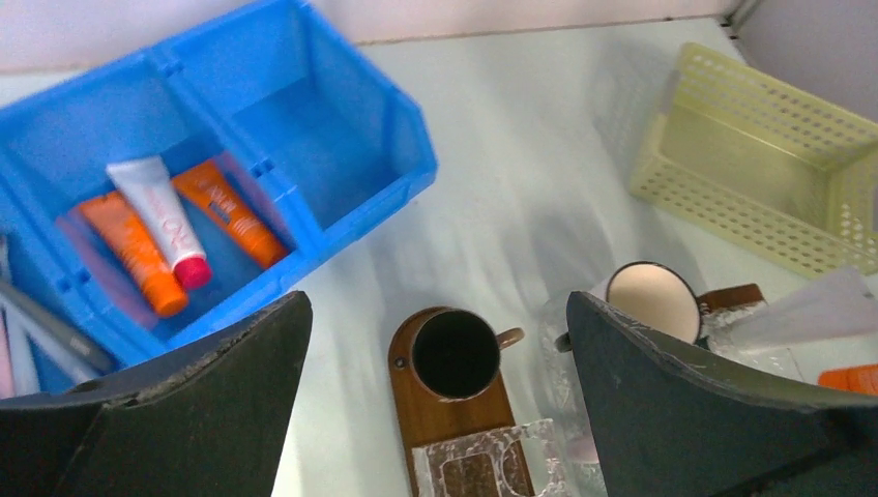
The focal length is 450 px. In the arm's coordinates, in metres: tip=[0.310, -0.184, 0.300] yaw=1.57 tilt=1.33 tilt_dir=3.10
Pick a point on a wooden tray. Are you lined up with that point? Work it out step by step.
Wooden tray: pixel (437, 419)
Where the gripper would land if it went straight down: (394, 405)
Offset right in the picture ≈ 0.037 m
Offset up in the picture ≈ -0.012 m
Picture right, in the arm's axes = (cos(yaw), sin(yaw)) = (cos(1.57), sin(1.57)) = (0.001, 1.000)
Picture up, in the arm's axes = (-sin(yaw), cos(yaw)) = (-1.000, 0.001)
Move = offset right × picture right + offset up × picture up = 0.037 × (0.001, 1.000) + (-0.012) × (-1.000, 0.001) = (0.012, 0.037) m
Target = tip + move = (0.310, -0.184) + (0.012, 0.037) = (0.322, -0.147) m
Length of the move = √(0.012² + 0.037²) = 0.039 m
Lined up (within 0.02 m)? 0.039 ≥ 0.02, so no
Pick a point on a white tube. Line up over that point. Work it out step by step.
White tube: pixel (141, 178)
Where the gripper would land if it went straight down: (394, 405)
Offset right in the picture ≈ -0.267 m
Offset up in the picture ≈ 0.217 m
Picture right, in the arm's axes = (cos(yaw), sin(yaw)) = (cos(1.57), sin(1.57)) = (0.001, 1.000)
Picture up, in the arm's axes = (-sin(yaw), cos(yaw)) = (-1.000, 0.001)
Move = offset right × picture right + offset up × picture up = -0.267 × (0.001, 1.000) + 0.217 × (-1.000, 0.001) = (-0.217, -0.267) m
Target = tip + move = (0.310, -0.184) + (-0.217, -0.267) = (0.093, -0.451) m
Length of the move = √((-0.217)² + (-0.267)²) = 0.344 m
Lined up before moving (within 0.02 m)? 0.344 ≥ 0.02, so no
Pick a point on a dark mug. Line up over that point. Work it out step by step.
Dark mug: pixel (459, 346)
Where the gripper would land if it went straight down: (394, 405)
Offset right in the picture ≈ 0.047 m
Offset up in the picture ≈ 0.039 m
Picture right, in the arm's axes = (cos(yaw), sin(yaw)) = (cos(1.57), sin(1.57)) = (0.001, 1.000)
Picture up, in the arm's axes = (-sin(yaw), cos(yaw)) = (-1.000, 0.001)
Move = offset right × picture right + offset up × picture up = 0.047 × (0.001, 1.000) + 0.039 × (-1.000, 0.001) = (-0.039, 0.047) m
Target = tip + move = (0.310, -0.184) + (-0.039, 0.047) = (0.271, -0.137) m
Length of the move = √((-0.039)² + 0.047²) = 0.061 m
Lined up before moving (within 0.02 m)? 0.061 ≥ 0.02, so no
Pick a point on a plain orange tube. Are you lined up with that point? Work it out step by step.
Plain orange tube: pixel (111, 216)
Where the gripper would land if it went straight down: (394, 405)
Offset right in the picture ≈ -0.283 m
Offset up in the picture ≈ 0.172 m
Picture right, in the arm's axes = (cos(yaw), sin(yaw)) = (cos(1.57), sin(1.57)) = (0.001, 1.000)
Picture up, in the arm's axes = (-sin(yaw), cos(yaw)) = (-1.000, 0.001)
Move = offset right × picture right + offset up × picture up = -0.283 × (0.001, 1.000) + 0.172 × (-1.000, 0.001) = (-0.172, -0.283) m
Target = tip + move = (0.310, -0.184) + (-0.172, -0.283) = (0.138, -0.467) m
Length of the move = √((-0.172)² + (-0.283)²) = 0.331 m
Lined up (within 0.02 m)? 0.331 ≥ 0.02, so no
